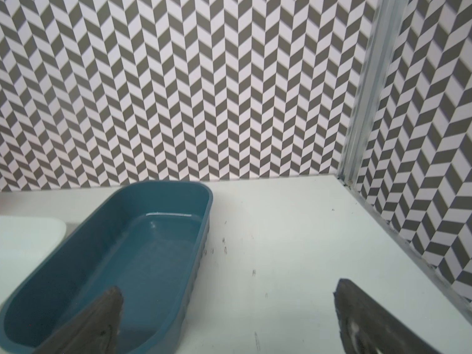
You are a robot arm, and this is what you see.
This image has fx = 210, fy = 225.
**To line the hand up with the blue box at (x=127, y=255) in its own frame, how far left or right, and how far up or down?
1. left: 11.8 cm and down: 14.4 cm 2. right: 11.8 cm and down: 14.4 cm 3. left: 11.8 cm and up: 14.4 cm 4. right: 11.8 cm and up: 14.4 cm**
1

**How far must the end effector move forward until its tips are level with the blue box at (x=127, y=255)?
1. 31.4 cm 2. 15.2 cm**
2

